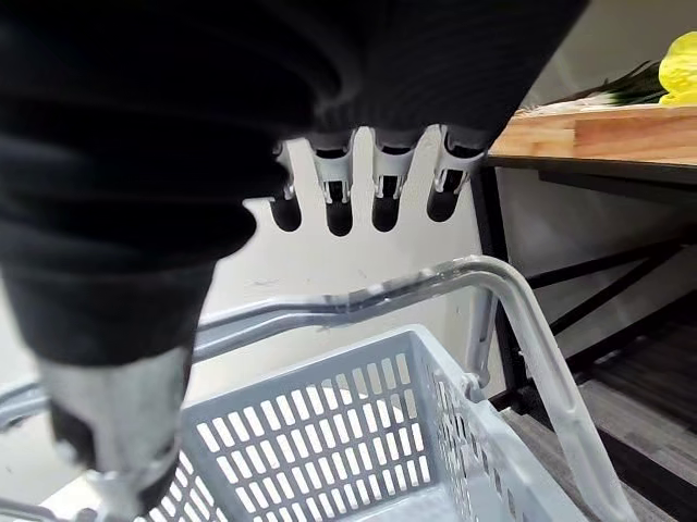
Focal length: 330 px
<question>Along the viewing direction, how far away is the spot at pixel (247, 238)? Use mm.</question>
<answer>69</answer>
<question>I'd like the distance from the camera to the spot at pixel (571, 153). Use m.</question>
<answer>0.305</answer>
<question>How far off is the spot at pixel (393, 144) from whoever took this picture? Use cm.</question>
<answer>15.1</answer>
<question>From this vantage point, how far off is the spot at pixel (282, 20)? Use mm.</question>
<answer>50</answer>
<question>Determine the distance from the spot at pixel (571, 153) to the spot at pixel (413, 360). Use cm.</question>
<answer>24.3</answer>
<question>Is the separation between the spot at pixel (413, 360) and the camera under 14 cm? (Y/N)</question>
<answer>N</answer>
